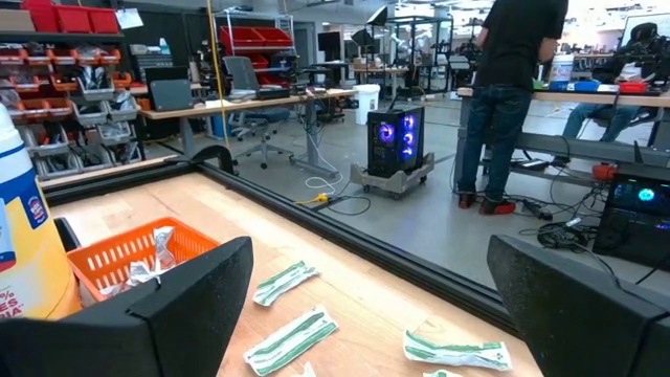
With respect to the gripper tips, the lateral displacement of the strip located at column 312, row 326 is 34mm left.
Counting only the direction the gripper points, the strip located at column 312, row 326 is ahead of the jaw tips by 164mm.
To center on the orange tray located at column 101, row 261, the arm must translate left.
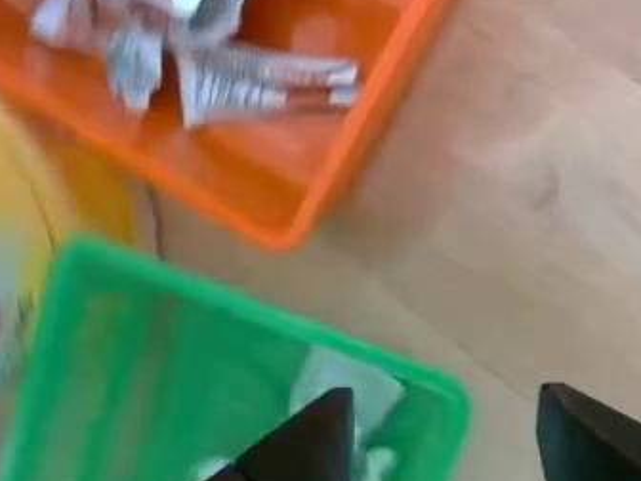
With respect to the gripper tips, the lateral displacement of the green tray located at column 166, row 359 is 87mm left.
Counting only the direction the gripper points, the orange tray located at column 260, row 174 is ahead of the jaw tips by 107mm.
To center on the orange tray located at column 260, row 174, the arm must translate left.
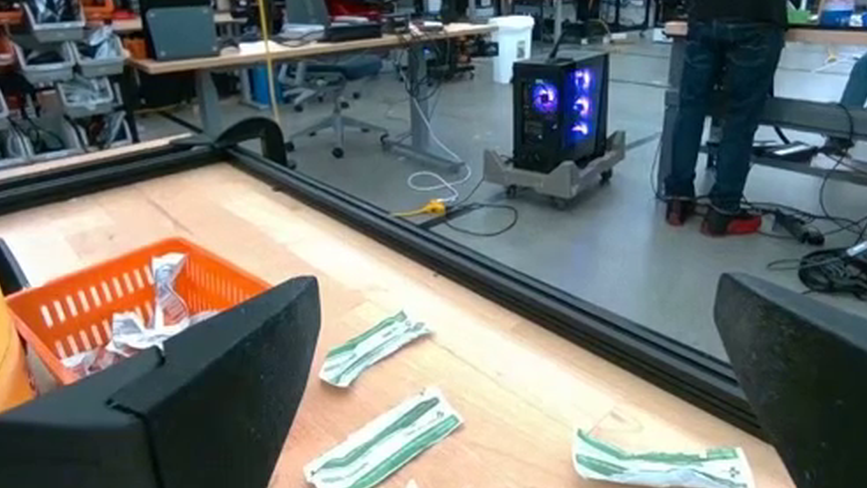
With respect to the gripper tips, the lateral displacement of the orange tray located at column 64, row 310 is 264mm left.
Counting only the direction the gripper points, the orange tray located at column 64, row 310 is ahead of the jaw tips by 214mm.
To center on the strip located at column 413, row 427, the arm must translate left.
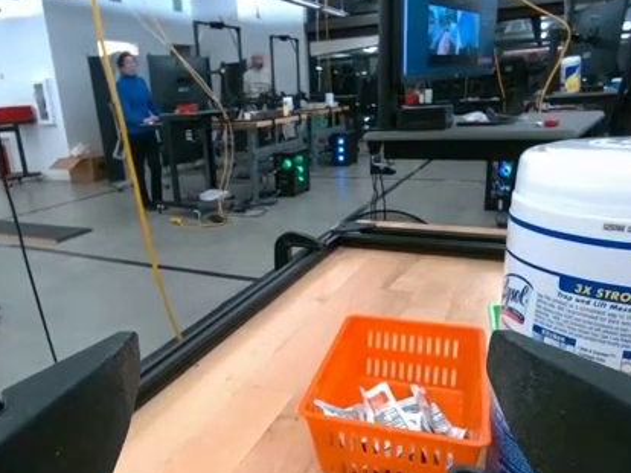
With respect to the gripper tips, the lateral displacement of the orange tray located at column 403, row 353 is 101mm right.
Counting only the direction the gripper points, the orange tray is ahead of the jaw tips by 258mm.
